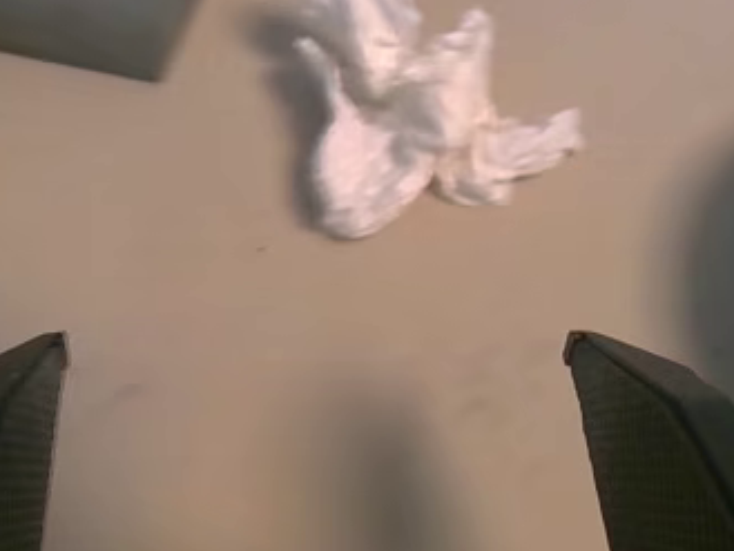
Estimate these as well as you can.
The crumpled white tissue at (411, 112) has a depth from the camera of 20.1 cm.
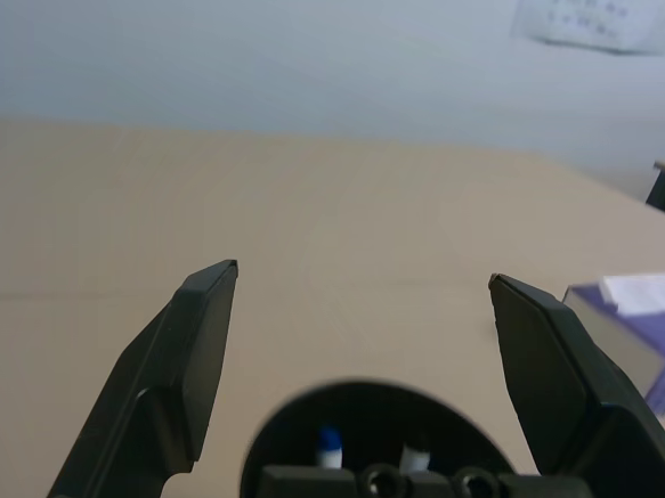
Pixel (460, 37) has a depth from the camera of 99.0 cm.
